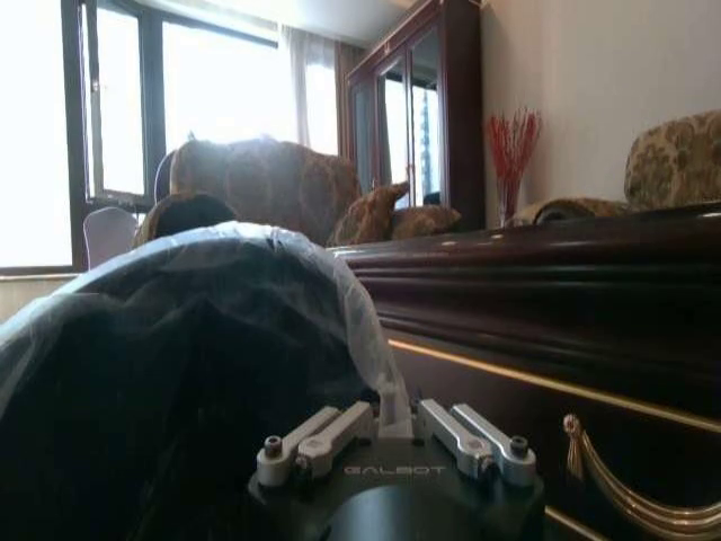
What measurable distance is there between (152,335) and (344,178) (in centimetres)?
189.1

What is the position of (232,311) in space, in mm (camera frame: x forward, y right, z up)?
(243, -87, -17)

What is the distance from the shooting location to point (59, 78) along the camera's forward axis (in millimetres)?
3033

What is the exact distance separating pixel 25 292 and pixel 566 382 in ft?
12.063

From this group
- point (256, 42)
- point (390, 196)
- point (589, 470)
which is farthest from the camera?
point (256, 42)

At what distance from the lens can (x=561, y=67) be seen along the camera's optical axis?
2.435m

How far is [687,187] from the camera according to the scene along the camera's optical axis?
1608 millimetres

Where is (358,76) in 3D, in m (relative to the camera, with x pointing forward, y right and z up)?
(3.852, -0.054, 1.586)

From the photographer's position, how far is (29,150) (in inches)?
115.25

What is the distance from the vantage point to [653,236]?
26.7cm

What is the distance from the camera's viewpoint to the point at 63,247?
10.043 feet

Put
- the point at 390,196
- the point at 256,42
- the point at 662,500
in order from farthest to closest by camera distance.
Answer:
the point at 256,42, the point at 390,196, the point at 662,500

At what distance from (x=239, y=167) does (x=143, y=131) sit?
2.197 m

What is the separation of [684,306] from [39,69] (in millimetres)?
4143

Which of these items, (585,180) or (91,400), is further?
(585,180)

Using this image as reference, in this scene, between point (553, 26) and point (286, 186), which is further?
point (553, 26)

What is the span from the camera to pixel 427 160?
119.68 inches

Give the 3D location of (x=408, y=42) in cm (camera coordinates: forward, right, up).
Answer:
(313.5, 38.1, 151.0)

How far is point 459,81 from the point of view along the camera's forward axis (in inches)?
112.80

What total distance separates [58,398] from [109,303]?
4.5 centimetres

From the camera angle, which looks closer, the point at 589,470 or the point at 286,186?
the point at 589,470

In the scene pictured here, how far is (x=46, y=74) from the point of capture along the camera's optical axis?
117.70 inches

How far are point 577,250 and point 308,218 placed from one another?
166.1 centimetres
